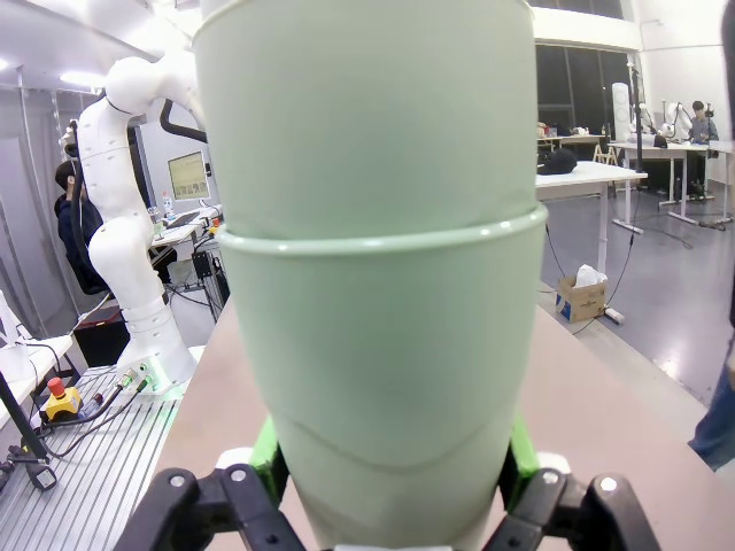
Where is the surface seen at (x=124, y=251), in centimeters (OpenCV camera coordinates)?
(-48.3, -7.8, 71.6)

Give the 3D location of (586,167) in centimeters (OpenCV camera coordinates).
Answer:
(124.5, -70.9, 204.5)

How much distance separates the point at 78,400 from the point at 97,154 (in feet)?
1.922

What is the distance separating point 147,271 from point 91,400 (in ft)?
1.244

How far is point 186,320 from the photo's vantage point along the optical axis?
2.467 m

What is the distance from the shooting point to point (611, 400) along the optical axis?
1.401 feet

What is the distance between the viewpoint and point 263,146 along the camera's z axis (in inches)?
2.47

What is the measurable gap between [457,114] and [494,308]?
3.4cm

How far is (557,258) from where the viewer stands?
3142 mm

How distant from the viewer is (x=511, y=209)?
0.224 feet

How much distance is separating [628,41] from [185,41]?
643.9 centimetres

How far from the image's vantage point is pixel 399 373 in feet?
0.237

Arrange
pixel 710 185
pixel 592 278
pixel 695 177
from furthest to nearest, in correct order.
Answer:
pixel 710 185
pixel 695 177
pixel 592 278

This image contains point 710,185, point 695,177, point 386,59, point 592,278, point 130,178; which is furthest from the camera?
point 710,185

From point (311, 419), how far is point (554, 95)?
6.845 metres

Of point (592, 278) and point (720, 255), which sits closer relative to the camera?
point (592, 278)

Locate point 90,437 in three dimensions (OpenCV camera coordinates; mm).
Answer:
(-604, 319, 711)

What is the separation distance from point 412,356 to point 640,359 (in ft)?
7.222

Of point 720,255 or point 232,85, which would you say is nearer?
point 232,85

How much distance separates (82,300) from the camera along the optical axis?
13.539 ft

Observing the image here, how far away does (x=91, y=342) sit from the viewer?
204.0cm

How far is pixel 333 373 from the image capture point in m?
0.074

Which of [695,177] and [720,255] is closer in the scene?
[720,255]
